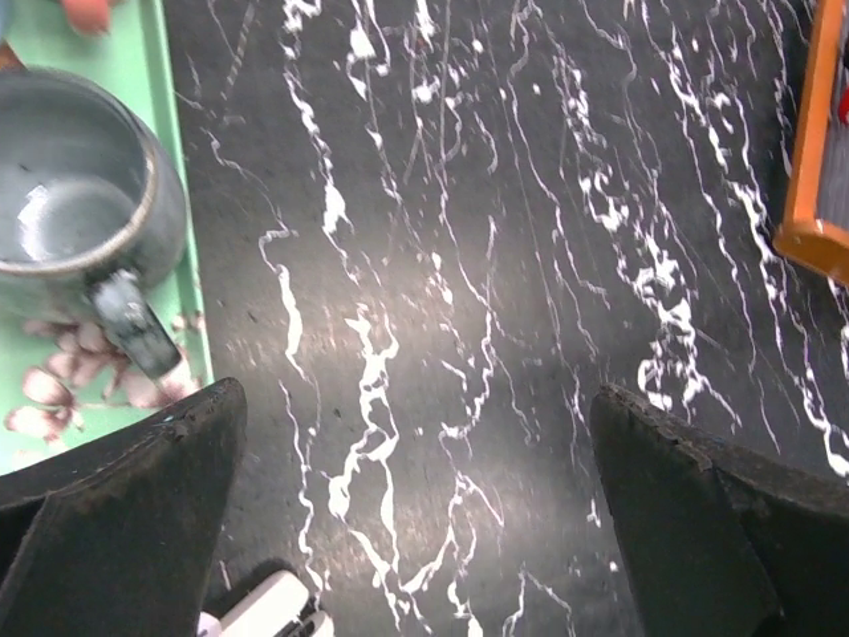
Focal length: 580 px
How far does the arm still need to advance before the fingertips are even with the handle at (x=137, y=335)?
2.1 inches.
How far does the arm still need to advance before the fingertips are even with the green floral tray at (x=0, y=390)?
2.5 inches.
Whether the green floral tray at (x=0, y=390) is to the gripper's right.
Nope.
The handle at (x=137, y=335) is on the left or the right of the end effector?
Left.
